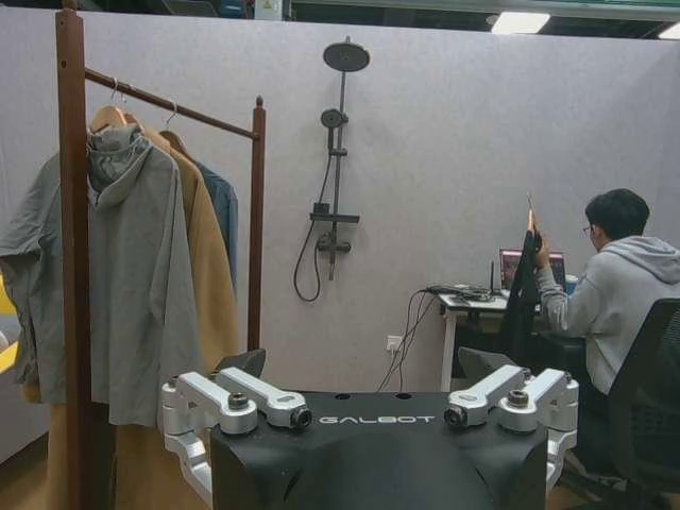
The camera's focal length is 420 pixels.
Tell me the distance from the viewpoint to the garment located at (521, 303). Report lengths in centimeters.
158.9 centimeters.

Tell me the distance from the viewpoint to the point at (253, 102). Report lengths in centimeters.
233.2 centimeters.

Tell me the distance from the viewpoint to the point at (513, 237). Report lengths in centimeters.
241.5 centimeters.

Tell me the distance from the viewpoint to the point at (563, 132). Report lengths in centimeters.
234.7 centimeters.

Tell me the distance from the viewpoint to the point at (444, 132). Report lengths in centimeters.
236.6 centimeters.

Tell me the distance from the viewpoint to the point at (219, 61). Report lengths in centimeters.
236.5 centimeters.

